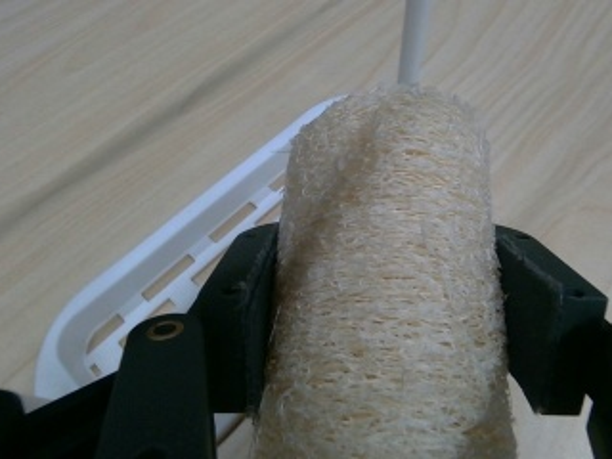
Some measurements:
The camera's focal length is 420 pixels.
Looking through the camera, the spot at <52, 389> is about 131 mm away.
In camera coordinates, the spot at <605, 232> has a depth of 154 mm.
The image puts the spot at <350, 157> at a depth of 71 mm.
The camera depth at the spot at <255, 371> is 70 mm.
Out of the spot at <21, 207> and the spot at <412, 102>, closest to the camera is the spot at <412, 102>.
